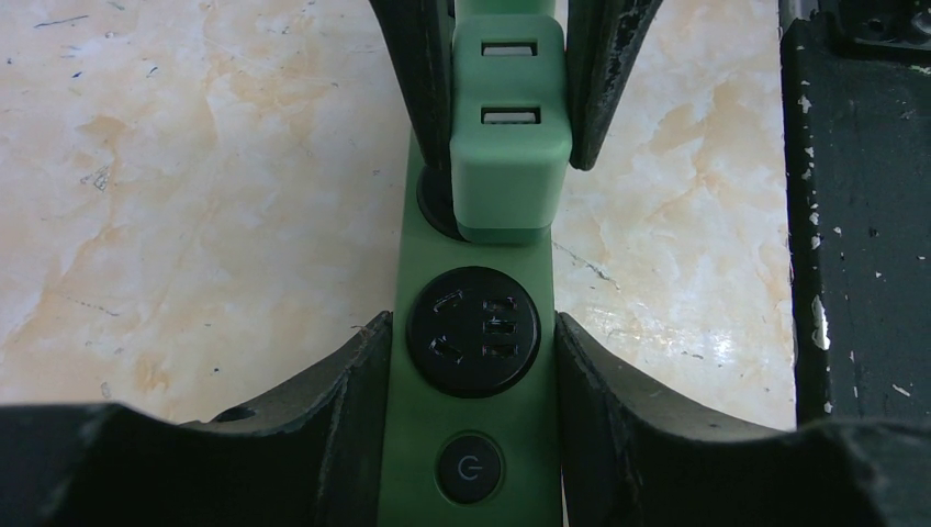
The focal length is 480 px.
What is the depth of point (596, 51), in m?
0.080
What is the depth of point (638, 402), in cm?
8.2
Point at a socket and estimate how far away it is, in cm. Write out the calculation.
Pixel: (473, 321)
Edges: (406, 332), (539, 332)
Apparent size = 539 - 406 = 133 px
True size ≈ 3.5 cm
Distance from the camera = focal length * true size / apparent size = 480 * 3.5 / 133 = 12.6 cm
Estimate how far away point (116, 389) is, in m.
0.156
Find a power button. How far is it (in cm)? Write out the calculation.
Pixel: (470, 461)
Edges: (438, 469), (500, 469)
Apparent size = 500 - 438 = 62 px
True size ≈ 1.5 cm
Distance from the camera = focal length * true size / apparent size = 480 * 1.5 / 62 = 11.6 cm
